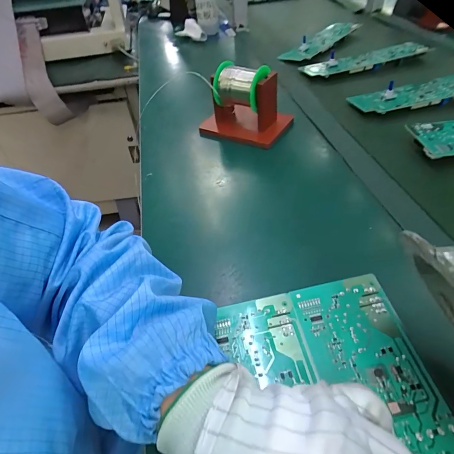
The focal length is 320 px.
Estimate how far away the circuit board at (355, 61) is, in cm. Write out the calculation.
Edges: (304, 74), (429, 47)
True size ≈ 27.3 cm
Apparent size = √((429 − 304)² + (74 − 47)²) = 128 px
Depth = focal length × true size / apparent size = 320 × 27.3 / 128 = 68.2 cm
